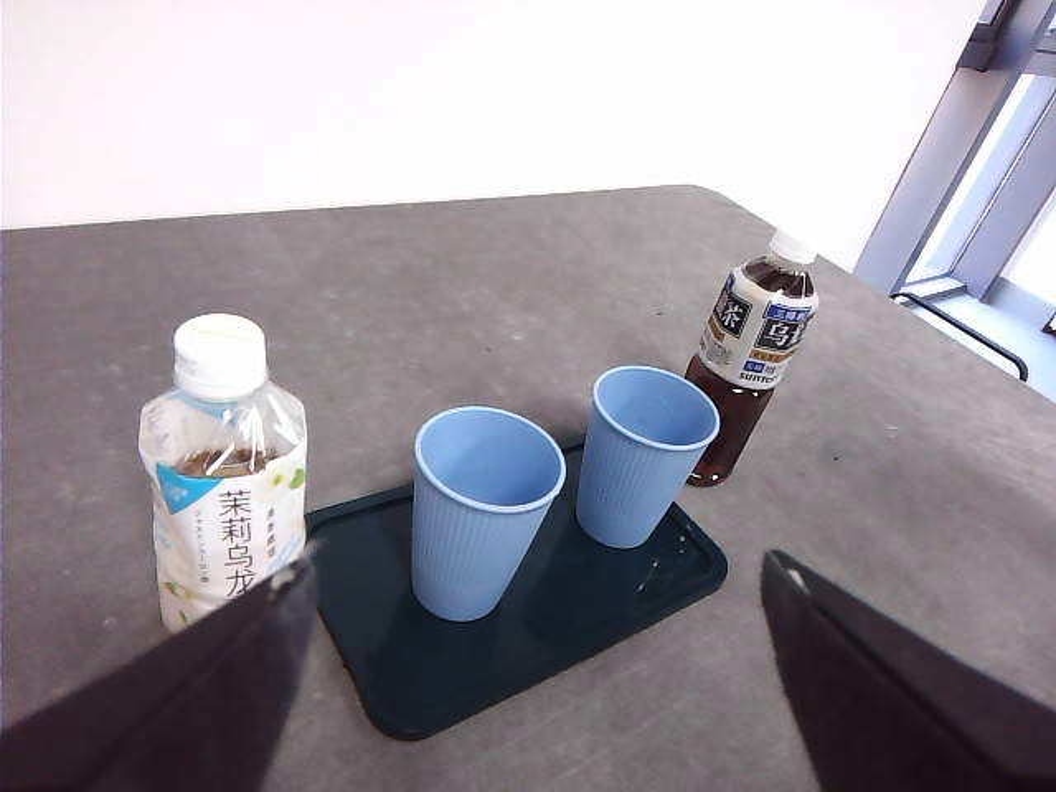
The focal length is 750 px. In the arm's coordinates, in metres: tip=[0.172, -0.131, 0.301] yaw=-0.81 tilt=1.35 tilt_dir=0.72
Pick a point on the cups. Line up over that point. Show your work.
Cups: pixel (482, 510)
Going straight down, the gripper lands: below the image
Gap right in the image ≈ 0.001 m
Gap up in the image ≈ 0.194 m
Image right, in the arm's axes = (cos(yaw), sin(yaw)) = (cos(-0.81), sin(-0.81)) = (0.689, -0.724)
Image up, in the arm's axes = (-sin(yaw), cos(yaw)) = (0.724, 0.689)
Move = gap right · image right + gap up · image up = 0.001 · (0.689, -0.724) + 0.194 · (0.724, 0.689) = (0.141, 0.133) m
Target = tip + move = (0.172, -0.131) + (0.141, 0.133) = (0.313, 0.002) m
Distance to move = √(0.141² + 0.133²) = 0.194 m
Lined up already (within 0.02 m)? 0.194 ≥ 0.02, so no
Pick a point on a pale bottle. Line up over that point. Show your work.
Pale bottle: pixel (223, 479)
Going straight down, the gripper lands: below the image
Gap right in the image ≈ -0.096 m
Gap up in the image ≈ 0.121 m
Image right, in the arm's axes = (cos(yaw), sin(yaw)) = (cos(-0.81), sin(-0.81)) = (0.689, -0.724)
Image up, in the arm's axes = (-sin(yaw), cos(yaw)) = (0.724, 0.689)
Move = gap right · image right + gap up · image up = -0.096 · (0.689, -0.724) + 0.121 · (0.724, 0.689) = (0.021, 0.153) m
Target = tip + move = (0.172, -0.131) + (0.021, 0.153) = (0.193, 0.022) m
Distance to move = √(0.021² + 0.153²) = 0.154 m
Lined up already (within 0.02 m)? 0.154 ≥ 0.02, so no
